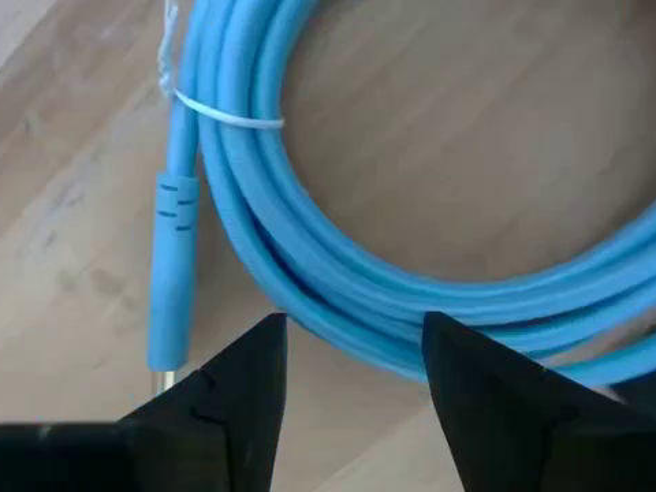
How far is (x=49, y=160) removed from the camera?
0.114m

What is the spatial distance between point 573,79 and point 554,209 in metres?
0.031

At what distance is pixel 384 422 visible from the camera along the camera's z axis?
0.132m

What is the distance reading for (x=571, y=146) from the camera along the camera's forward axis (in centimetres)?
10.9

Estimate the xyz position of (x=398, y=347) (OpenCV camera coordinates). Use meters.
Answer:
(0.019, 0.027, 0.118)

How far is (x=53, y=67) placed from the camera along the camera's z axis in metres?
0.108

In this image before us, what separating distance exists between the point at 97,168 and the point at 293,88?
0.183 ft

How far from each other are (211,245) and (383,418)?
72 mm

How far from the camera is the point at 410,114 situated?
0.109 metres

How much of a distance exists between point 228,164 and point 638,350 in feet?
0.371

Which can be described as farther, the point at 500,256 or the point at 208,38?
the point at 500,256

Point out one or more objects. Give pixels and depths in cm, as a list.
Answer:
- coil [446,260]: 11.8 cm

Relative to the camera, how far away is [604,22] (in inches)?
4.02

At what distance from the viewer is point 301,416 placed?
133 mm

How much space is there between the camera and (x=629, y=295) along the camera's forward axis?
0.356 ft

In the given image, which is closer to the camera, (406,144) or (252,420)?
(252,420)

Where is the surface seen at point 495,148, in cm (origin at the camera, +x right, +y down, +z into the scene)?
(4.1, -2.4, 11.0)

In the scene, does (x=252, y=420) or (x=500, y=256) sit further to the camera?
(x=500, y=256)
